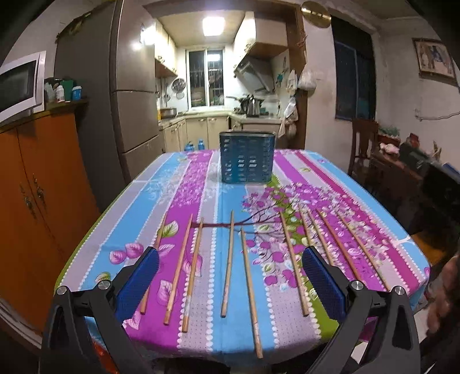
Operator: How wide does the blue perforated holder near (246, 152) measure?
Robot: About 143 millimeters.
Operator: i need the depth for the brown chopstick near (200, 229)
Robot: Estimated at 338 millimeters.
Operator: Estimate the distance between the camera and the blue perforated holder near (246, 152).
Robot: The blue perforated holder near (246, 152) sits about 458 millimeters away.
